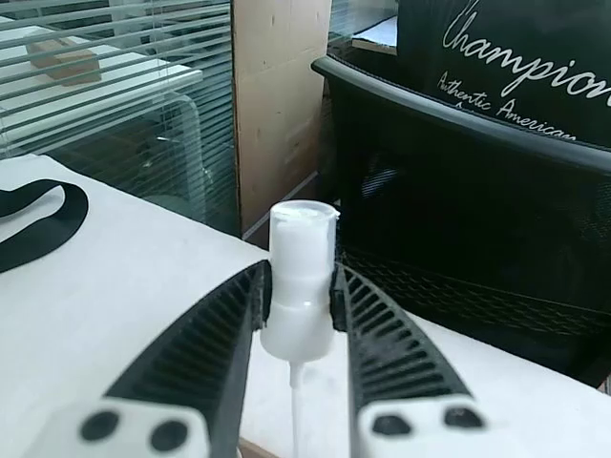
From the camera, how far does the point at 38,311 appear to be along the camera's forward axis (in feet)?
1.380

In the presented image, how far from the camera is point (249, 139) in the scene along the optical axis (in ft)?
4.014

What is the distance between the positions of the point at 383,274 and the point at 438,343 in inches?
7.91

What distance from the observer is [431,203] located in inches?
21.52

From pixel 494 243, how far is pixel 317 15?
107.3 centimetres

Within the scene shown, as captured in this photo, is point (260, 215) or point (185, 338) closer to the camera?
point (185, 338)

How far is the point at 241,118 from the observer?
3.769ft

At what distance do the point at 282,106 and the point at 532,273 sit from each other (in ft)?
3.183

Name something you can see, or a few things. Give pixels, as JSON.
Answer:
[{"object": "black chair", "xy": [476, 190]}]

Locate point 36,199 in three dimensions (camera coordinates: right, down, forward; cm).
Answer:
(-34.6, -3.7, 54.1)

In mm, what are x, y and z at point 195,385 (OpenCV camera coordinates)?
(-24, 32, 89)

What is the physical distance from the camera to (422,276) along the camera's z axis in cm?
61.0

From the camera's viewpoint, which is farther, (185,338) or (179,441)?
(185,338)

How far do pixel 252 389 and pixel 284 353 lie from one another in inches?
9.90

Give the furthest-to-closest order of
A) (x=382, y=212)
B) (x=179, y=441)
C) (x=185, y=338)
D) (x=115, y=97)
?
(x=115, y=97) > (x=382, y=212) > (x=185, y=338) > (x=179, y=441)

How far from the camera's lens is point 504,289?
572mm

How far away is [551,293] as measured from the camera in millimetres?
553

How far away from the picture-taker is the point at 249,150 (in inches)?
48.95
